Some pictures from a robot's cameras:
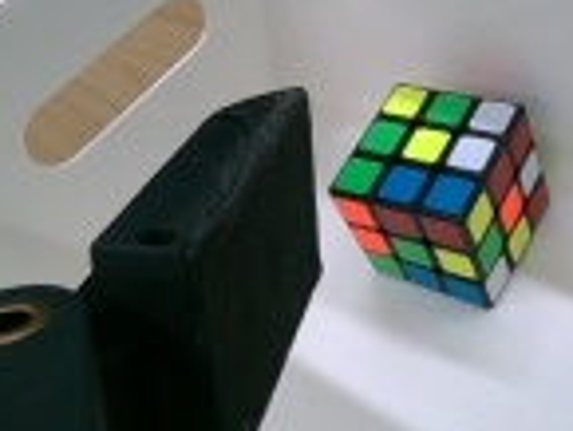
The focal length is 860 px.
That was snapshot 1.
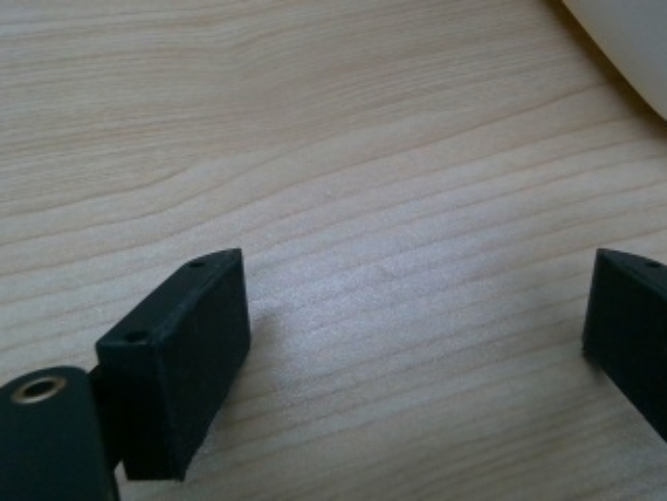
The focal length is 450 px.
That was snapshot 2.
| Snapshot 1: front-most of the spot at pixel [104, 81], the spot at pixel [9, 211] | spot at pixel [9, 211] |
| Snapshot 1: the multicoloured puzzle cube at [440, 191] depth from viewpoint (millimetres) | 291 |
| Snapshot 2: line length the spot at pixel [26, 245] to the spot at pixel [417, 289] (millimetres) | 106 |
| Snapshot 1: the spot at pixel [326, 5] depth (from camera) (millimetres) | 355 |
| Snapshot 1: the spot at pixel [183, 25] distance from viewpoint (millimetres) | 523 |
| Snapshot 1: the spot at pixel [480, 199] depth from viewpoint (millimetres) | 287 |
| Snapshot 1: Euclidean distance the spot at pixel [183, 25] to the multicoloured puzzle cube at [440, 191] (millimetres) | 277 |
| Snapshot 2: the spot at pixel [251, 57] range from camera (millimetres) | 156 |
